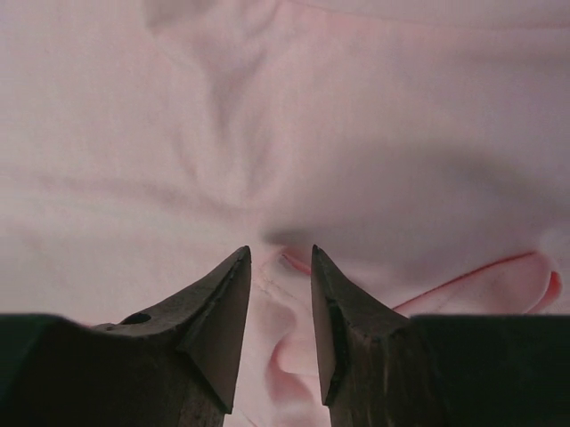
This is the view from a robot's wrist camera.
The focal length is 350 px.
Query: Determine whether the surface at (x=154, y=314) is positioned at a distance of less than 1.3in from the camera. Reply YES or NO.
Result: NO
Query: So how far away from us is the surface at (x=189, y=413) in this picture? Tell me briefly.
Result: 2.9in or so.
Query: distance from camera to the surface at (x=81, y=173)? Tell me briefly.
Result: 6.8in, roughly.
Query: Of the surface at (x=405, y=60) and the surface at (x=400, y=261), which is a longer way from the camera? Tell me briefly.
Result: The more distant is the surface at (x=400, y=261).
